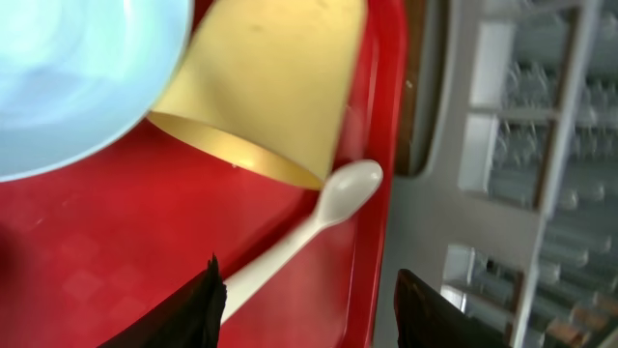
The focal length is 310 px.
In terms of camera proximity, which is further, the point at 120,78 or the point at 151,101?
the point at 120,78

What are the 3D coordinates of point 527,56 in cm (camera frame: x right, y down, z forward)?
(19.0, -10.3, 27.0)

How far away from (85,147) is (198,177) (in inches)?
2.52

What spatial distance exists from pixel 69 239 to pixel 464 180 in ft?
0.691

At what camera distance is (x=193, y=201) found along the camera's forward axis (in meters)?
0.161

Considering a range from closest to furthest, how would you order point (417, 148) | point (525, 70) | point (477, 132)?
point (477, 132), point (417, 148), point (525, 70)

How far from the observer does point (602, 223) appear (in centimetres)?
30.5

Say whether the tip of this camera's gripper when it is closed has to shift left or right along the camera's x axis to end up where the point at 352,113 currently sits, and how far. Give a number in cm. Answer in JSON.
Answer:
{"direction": "right", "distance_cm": 2.9}

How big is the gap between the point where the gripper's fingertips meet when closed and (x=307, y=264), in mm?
117

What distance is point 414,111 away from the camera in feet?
0.774

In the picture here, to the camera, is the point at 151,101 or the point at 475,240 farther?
the point at 475,240

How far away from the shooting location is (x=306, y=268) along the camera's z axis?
209 mm

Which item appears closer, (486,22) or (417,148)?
(486,22)

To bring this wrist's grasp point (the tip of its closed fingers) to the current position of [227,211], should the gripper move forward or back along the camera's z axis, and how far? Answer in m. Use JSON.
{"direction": "forward", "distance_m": 0.076}

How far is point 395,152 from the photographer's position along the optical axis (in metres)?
0.233

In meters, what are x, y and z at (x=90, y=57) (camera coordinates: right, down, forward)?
(-0.089, -0.047, 0.125)

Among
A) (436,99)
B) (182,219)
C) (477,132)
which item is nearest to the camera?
(182,219)

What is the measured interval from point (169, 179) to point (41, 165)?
0.063 m

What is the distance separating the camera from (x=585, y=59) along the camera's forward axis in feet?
0.479

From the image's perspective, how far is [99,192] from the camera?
0.452 ft

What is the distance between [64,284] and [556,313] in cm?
39.1

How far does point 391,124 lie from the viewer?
205 millimetres

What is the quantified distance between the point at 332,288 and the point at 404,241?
0.063 meters

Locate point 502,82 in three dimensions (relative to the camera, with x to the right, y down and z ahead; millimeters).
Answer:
(112, -53, 180)

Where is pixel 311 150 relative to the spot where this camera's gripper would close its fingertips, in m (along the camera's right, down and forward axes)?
(0.002, -0.043, 0.026)

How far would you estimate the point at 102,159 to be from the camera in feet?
0.446

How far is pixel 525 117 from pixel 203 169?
17.3 centimetres
